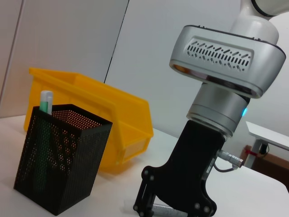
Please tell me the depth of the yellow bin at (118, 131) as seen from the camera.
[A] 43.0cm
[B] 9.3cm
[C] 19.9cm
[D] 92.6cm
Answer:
[A] 43.0cm
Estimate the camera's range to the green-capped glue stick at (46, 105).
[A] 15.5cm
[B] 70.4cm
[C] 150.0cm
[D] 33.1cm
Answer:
[D] 33.1cm
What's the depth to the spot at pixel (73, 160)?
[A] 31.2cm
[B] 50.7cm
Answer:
[A] 31.2cm
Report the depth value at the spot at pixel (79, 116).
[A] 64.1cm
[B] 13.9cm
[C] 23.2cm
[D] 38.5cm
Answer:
[D] 38.5cm
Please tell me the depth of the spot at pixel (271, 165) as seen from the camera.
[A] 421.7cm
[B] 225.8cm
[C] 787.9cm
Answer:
[B] 225.8cm
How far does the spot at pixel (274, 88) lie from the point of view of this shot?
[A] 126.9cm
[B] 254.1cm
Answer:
[B] 254.1cm
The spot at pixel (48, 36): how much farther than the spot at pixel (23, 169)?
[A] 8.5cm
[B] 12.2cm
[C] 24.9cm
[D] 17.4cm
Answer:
[C] 24.9cm
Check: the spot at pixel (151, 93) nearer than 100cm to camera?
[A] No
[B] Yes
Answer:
[B] Yes
